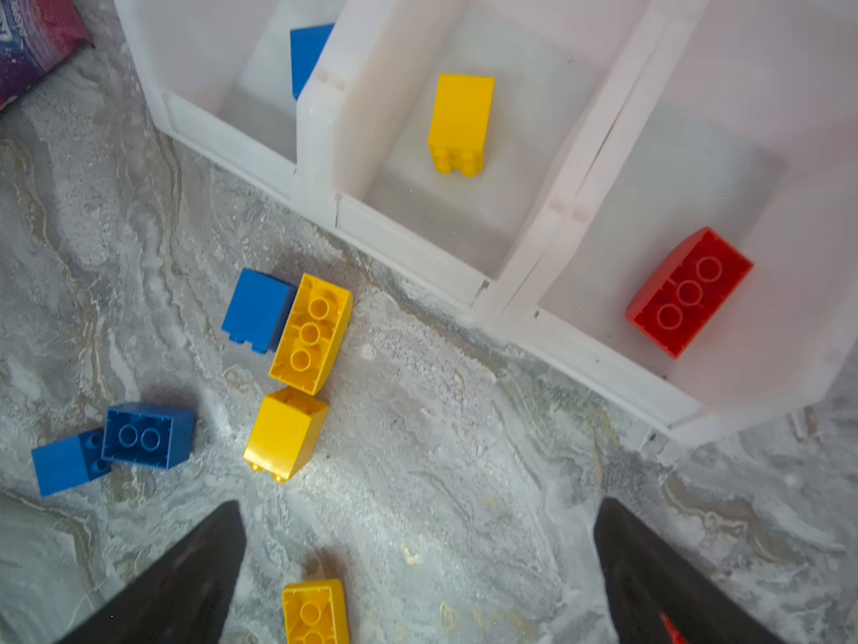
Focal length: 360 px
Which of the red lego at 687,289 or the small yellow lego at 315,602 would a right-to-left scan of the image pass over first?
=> the red lego
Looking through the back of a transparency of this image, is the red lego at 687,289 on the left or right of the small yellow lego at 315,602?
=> left
